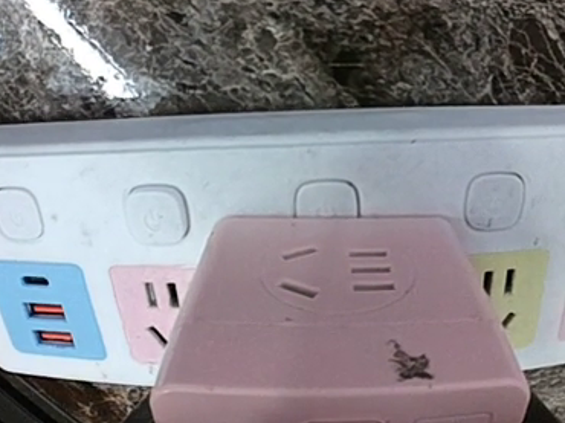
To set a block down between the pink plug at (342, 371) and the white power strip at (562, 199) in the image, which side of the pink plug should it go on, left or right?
Right
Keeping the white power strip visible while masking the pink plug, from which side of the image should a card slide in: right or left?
Left
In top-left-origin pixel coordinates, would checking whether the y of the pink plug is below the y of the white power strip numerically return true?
No
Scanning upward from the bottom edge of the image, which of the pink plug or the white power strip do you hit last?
The white power strip
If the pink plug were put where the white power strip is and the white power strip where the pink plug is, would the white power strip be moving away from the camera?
No
